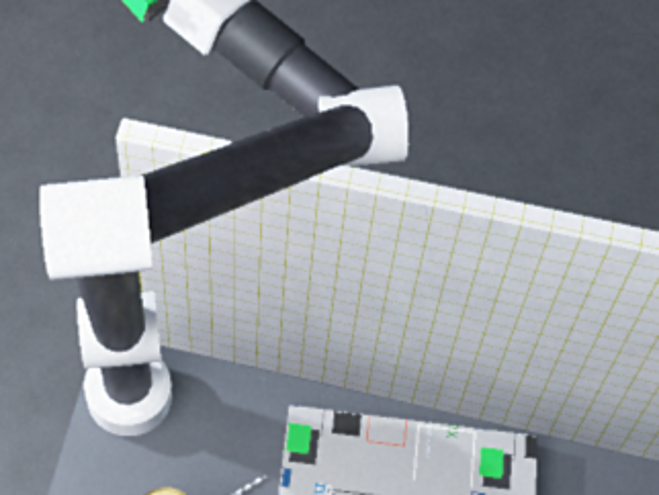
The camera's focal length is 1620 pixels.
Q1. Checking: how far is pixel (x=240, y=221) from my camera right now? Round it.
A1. approx. 5 ft

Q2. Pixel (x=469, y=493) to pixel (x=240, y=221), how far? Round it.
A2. approx. 1 ft

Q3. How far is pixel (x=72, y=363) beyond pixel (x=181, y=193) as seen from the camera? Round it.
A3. approx. 4 ft

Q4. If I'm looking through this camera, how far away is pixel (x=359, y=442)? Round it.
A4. approx. 4 ft

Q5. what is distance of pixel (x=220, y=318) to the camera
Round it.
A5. approx. 5 ft

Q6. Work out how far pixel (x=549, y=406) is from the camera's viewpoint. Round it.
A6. approx. 5 ft

